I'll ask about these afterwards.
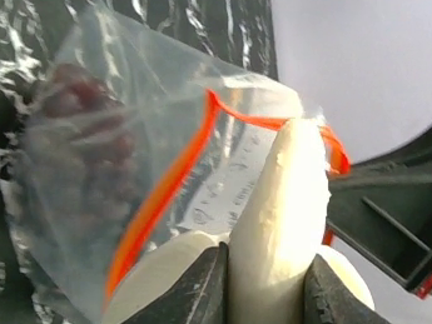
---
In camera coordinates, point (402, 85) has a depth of seven hundred ninety-one millimetres.
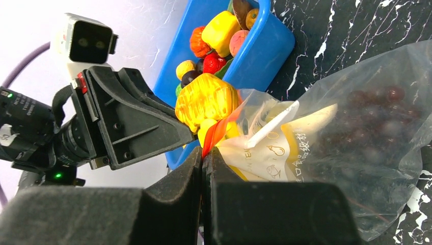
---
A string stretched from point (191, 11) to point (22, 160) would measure four hundred seventy-three millimetres.
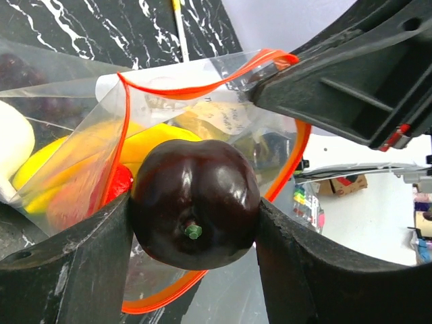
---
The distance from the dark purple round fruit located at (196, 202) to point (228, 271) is four hundred eighty-five millimetres.
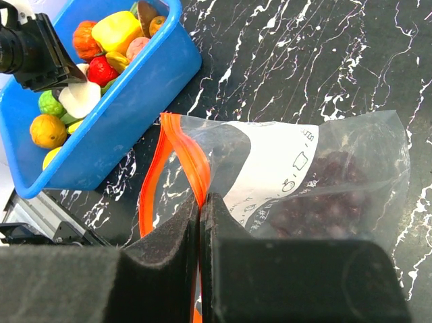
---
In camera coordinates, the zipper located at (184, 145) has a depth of one hundred thirty-six millimetres.
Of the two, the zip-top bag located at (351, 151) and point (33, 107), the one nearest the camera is the zip-top bag located at (351, 151).
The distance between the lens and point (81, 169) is four hundred ninety-one millimetres.
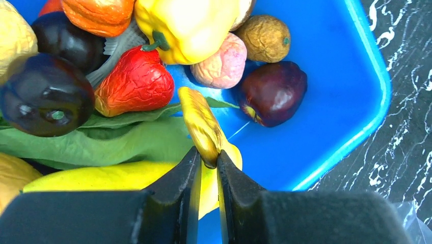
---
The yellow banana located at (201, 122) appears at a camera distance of one hundred thirty-three millimetres.
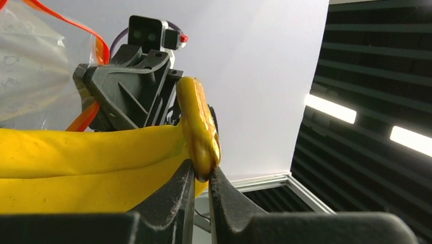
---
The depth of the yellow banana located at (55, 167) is one hundred sixty-one millimetres.
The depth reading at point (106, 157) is one hundred sixty-nine millimetres.
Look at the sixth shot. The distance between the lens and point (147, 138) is one hundred seventy-five millimetres.
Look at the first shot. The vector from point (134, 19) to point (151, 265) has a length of four hundred sixteen millimetres.
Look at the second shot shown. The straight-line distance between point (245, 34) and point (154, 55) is three hundred nine millimetres.
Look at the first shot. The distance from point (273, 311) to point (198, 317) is forty-one millimetres.
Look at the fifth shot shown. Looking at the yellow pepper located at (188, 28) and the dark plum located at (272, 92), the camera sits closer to the yellow pepper.
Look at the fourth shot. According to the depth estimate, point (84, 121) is four hundred twenty-four millimetres from the camera.
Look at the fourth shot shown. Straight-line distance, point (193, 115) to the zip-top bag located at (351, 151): two hundred sixty-one millimetres.
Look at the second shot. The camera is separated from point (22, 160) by two hundred forty-six millimetres.
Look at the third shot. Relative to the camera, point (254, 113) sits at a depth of one hundred sixty-seven millimetres.
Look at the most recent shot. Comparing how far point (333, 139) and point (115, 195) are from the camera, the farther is point (333, 139).
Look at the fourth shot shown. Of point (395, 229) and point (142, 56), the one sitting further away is point (142, 56).
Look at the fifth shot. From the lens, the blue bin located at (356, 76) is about two hundred six millimetres away.
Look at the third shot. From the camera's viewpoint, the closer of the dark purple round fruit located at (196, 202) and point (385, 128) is the dark purple round fruit located at (196, 202).
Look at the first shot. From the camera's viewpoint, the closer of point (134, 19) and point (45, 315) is point (45, 315).
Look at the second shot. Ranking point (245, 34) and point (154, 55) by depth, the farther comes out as point (154, 55).
